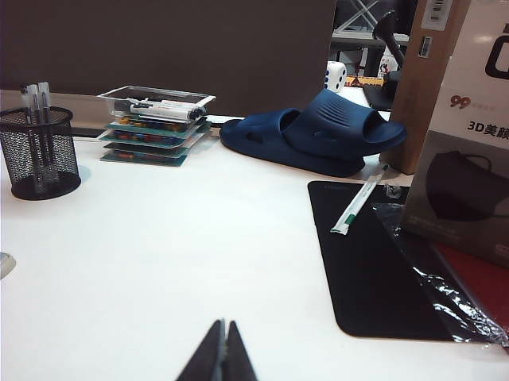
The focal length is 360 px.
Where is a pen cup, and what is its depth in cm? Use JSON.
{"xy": [38, 152], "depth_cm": 44.1}
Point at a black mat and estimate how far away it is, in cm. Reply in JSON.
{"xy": [362, 262], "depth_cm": 37.8}
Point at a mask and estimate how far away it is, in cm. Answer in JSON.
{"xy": [468, 151], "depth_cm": 35.4}
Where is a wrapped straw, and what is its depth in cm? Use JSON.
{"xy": [359, 199], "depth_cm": 48.5}
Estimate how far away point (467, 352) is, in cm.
28.7
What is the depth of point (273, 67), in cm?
72.0
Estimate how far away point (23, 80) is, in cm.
75.1
